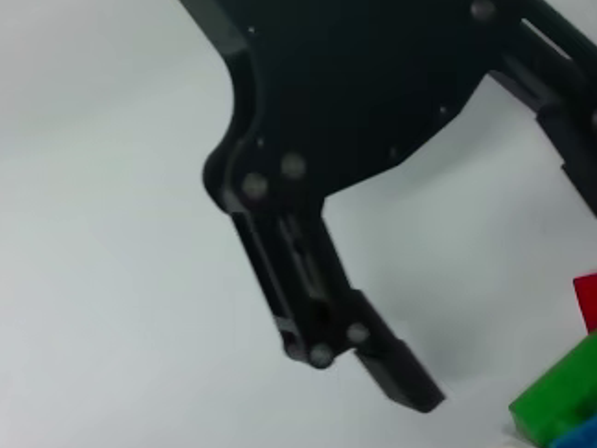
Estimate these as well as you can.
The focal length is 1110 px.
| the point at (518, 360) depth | 11.7 inches. |
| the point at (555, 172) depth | 12.8 inches. |
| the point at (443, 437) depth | 11.6 inches. |
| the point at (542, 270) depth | 12.2 inches. |
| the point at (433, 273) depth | 12.6 inches. |
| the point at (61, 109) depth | 16.4 inches. |
